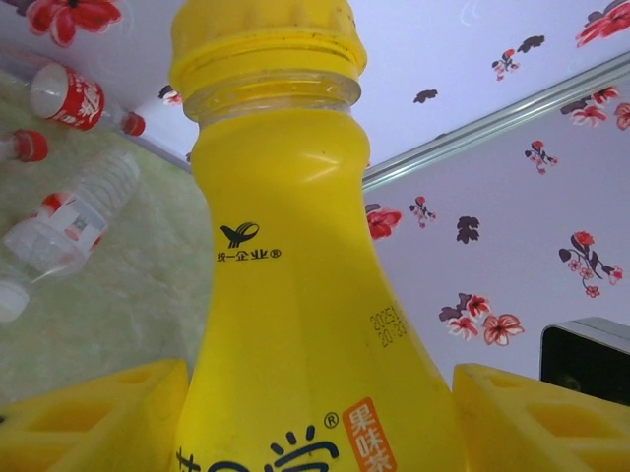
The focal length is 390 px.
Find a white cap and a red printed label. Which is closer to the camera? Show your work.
White cap: pixel (14, 297), depth ~ 30.5 cm
Red printed label: pixel (84, 105), depth ~ 43.2 cm
Comparison: 30.5 < 43.2
Closer: white cap
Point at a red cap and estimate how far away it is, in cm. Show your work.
Location: (31, 143)
Edges: (31, 131), (31, 161)
Size in the image = 161 - 131 = 30 px
True size ~ 2.9 cm
Distance = focal length * true size / size in the image = 390 * 2.9 / 30 = 37.7 cm
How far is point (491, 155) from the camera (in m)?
0.78
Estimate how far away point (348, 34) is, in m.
0.08
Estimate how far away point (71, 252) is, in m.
0.35
